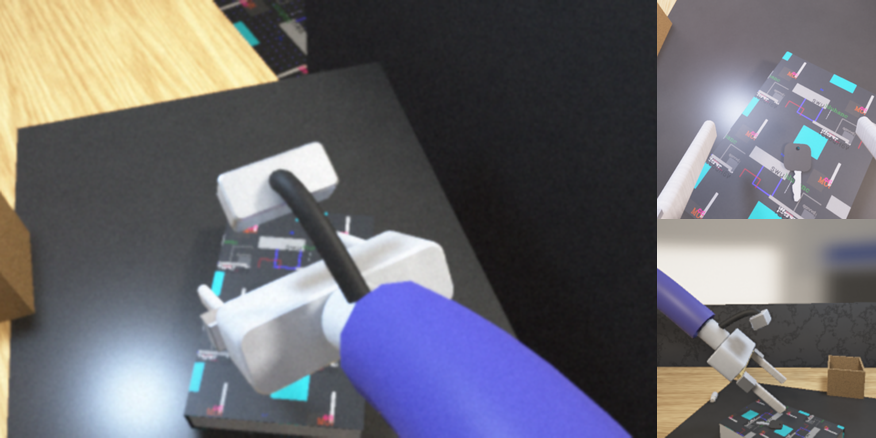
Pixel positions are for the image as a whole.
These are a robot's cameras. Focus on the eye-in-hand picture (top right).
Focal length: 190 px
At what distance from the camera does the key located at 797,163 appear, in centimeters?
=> It's roughly 18.4 centimeters from the lens.
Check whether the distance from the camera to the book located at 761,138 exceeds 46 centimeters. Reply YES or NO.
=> NO
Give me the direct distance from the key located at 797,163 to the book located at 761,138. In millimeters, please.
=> ~45 millimeters
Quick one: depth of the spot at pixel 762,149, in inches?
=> 7.7 inches, roughly.
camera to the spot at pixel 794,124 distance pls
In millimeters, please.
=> Around 202 millimeters.
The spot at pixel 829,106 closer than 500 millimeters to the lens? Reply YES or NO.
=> YES
